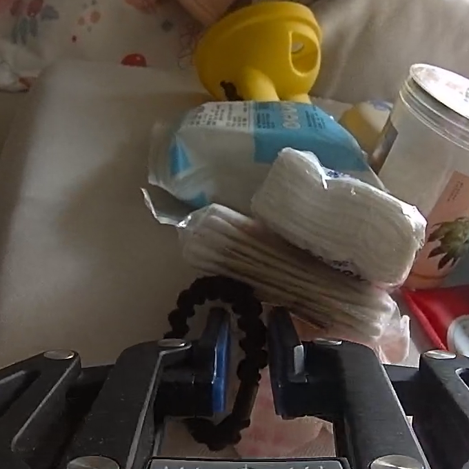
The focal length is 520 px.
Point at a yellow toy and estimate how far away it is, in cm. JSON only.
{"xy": [263, 51], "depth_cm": 31.4}
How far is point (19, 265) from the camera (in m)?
0.200
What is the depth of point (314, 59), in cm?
34.0
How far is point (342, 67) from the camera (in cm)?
41.5
